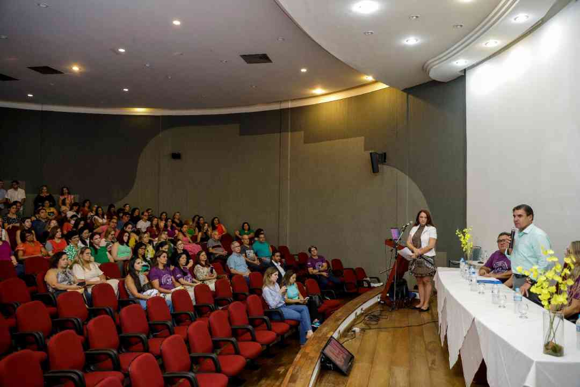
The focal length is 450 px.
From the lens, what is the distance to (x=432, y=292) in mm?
7020

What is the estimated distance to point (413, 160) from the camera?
786 cm

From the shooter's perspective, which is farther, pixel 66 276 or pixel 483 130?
pixel 483 130

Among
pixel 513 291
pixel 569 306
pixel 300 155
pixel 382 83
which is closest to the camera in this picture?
pixel 569 306

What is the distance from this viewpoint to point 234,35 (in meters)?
6.31

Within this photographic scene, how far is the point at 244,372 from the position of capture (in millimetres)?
4562

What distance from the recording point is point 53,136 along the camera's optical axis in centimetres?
1107

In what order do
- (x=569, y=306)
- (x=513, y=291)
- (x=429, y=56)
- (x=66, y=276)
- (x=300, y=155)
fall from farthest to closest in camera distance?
(x=300, y=155)
(x=429, y=56)
(x=66, y=276)
(x=513, y=291)
(x=569, y=306)

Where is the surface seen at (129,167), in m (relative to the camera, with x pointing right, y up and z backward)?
(-4.12, 0.67, -11.44)

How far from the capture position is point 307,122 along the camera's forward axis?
32.8 feet

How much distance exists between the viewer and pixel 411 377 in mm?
3799

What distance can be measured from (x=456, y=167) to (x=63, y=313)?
18.8 ft

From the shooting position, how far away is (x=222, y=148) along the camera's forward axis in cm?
1120

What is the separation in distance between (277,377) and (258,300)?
932mm

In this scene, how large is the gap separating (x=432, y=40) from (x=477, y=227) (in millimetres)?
2671

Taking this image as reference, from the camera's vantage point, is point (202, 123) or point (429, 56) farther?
point (202, 123)

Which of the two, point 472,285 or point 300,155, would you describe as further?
point 300,155

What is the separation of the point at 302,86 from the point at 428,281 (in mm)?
4859

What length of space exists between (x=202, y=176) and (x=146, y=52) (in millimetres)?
4647

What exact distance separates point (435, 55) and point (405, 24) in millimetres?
1286

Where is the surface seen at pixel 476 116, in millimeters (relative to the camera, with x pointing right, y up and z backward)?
(2672, 1103, -6398)

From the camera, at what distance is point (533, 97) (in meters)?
5.06

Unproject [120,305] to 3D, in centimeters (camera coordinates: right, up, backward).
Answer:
(-192, -126, -505)
